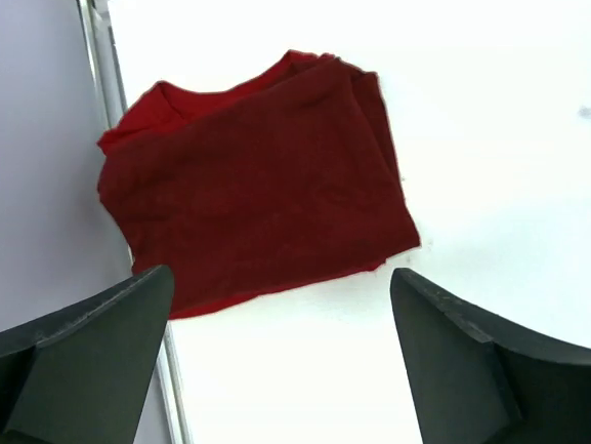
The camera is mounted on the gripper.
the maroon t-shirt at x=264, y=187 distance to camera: 0.417 m
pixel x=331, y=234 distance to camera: 0.404 m
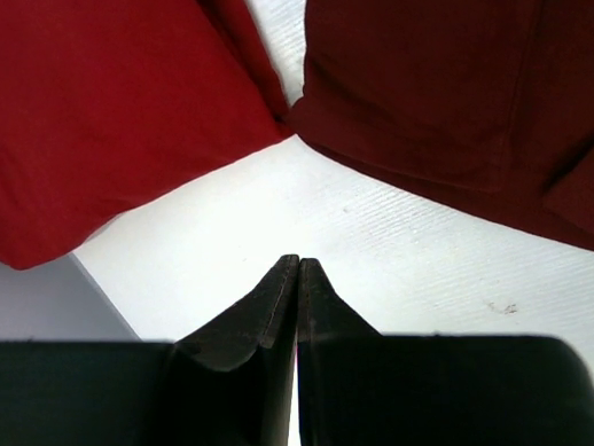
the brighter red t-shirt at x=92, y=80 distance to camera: 0.239 m
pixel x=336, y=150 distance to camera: 0.240 m
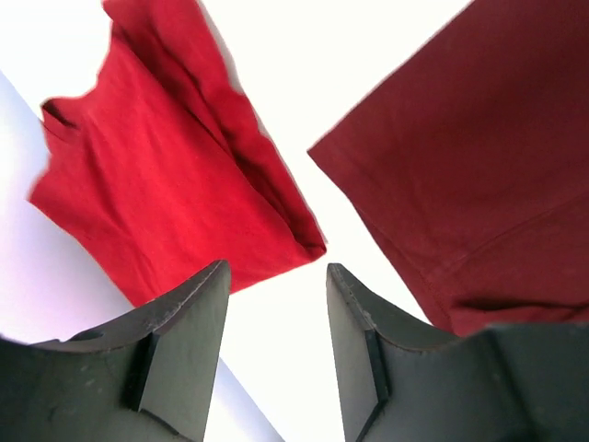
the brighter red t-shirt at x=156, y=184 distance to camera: 0.279 m
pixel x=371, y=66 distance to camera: 0.205 m
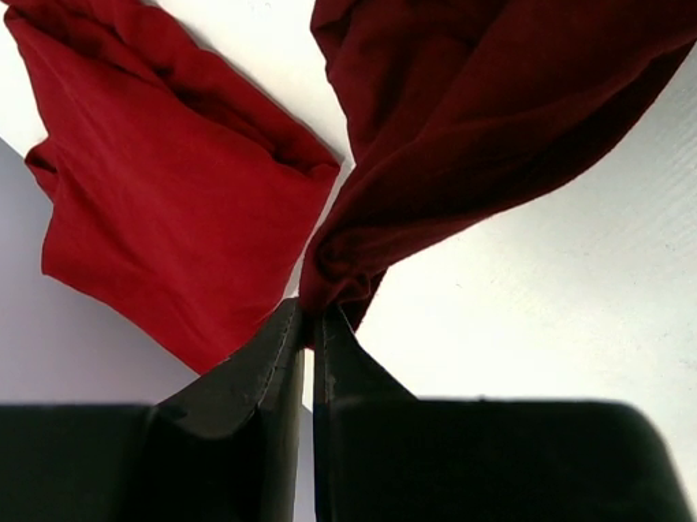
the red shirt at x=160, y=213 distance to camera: 0.316 m
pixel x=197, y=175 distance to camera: 0.269 m
